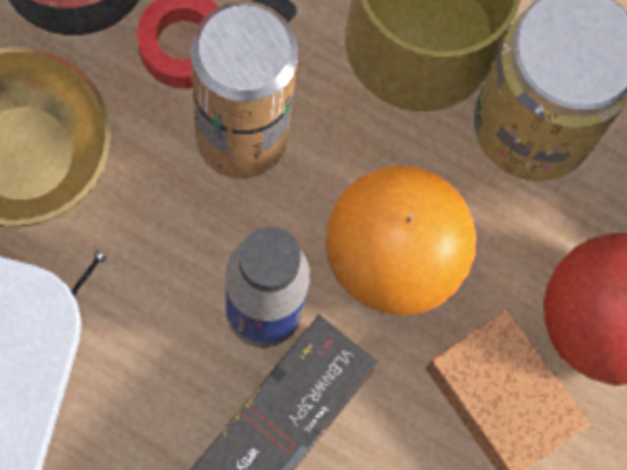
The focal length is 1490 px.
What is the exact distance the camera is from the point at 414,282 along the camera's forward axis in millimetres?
781

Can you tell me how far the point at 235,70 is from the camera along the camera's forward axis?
28.87 inches

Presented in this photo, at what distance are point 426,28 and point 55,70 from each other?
21.9 cm

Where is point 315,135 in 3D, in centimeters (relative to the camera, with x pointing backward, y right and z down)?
(-86.9, 0.1, -5.8)

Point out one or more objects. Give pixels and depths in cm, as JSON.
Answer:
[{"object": "jar", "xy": [558, 82], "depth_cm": 75.7}, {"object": "bottle", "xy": [267, 288], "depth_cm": 72.4}]

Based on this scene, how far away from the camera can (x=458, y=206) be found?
2.607 ft

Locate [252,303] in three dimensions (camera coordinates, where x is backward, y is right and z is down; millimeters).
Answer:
(-746, -30, 34)

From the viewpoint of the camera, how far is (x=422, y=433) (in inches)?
32.49

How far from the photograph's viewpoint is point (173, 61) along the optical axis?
855 mm

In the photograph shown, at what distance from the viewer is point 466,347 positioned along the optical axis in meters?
0.811

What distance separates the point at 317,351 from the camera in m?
0.799

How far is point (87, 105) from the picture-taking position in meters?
0.846
